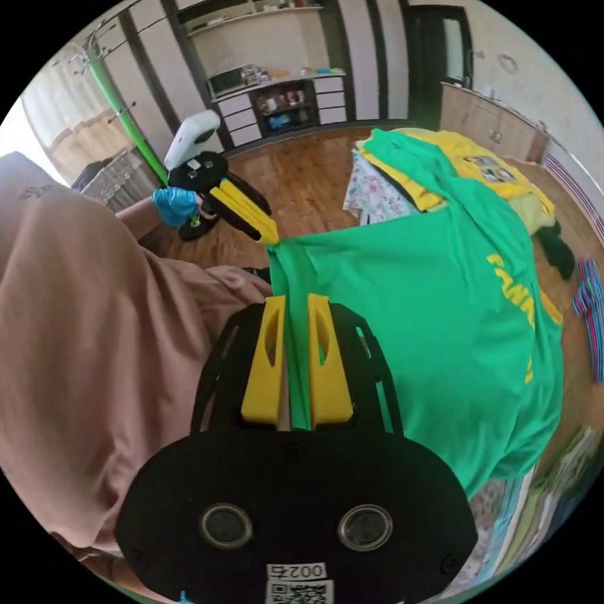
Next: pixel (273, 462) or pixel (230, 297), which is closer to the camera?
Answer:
pixel (273, 462)
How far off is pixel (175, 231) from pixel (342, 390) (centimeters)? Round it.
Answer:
208
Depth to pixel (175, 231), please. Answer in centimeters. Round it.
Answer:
158
